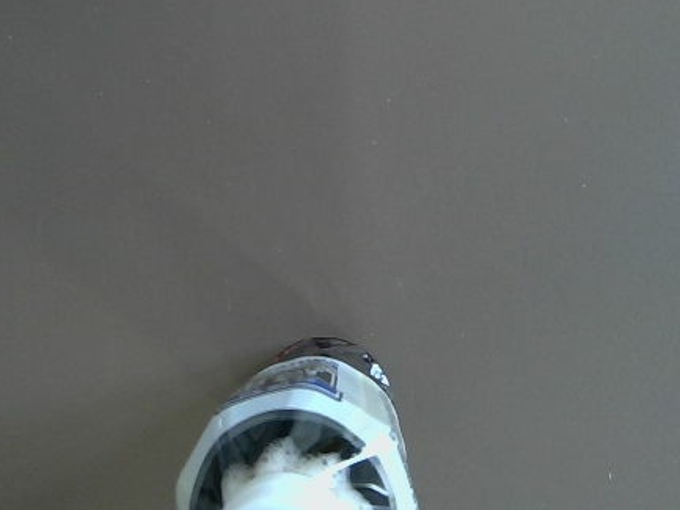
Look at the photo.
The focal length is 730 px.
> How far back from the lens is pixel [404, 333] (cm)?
approx. 36 cm
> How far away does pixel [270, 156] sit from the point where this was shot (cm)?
approx. 37 cm
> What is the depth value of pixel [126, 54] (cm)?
approx. 37 cm
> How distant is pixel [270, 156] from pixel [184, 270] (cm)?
approx. 7 cm
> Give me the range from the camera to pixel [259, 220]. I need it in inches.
approx. 14 in
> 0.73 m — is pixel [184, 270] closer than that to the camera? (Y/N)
Y
